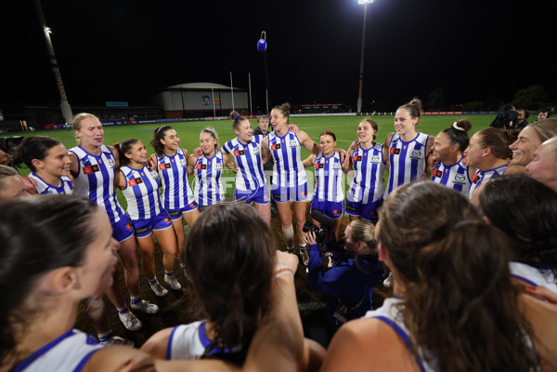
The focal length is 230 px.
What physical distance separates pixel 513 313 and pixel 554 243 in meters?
0.81

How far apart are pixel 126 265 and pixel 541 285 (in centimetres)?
389

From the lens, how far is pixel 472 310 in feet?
2.50

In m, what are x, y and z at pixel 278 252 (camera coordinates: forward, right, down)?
(1.42, 0.00, 0.41)

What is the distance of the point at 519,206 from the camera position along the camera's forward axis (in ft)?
4.17

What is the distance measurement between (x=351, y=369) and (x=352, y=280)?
47.7 inches

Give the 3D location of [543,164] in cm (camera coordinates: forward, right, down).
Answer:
(194, 223, -18)

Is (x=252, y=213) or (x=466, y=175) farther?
(x=466, y=175)

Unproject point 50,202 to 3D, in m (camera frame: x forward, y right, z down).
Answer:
(1.00, -0.98, 0.07)

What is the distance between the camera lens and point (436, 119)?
30.7 m

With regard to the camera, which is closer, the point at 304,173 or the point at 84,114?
the point at 84,114

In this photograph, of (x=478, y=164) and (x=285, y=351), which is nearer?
(x=285, y=351)

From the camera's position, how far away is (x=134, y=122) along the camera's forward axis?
4397cm

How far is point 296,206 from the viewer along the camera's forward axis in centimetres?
448

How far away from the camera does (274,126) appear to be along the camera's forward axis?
450 centimetres

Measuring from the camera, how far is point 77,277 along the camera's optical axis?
1.02m

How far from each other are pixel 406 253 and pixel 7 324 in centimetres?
156

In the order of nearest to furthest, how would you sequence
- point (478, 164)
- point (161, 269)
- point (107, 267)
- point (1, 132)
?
point (107, 267)
point (478, 164)
point (161, 269)
point (1, 132)

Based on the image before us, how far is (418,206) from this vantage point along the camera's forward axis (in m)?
1.01

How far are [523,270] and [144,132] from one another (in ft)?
94.0

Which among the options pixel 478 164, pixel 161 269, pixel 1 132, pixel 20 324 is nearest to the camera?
pixel 20 324

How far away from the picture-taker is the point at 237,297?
978 mm

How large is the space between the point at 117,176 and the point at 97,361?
3.07 metres
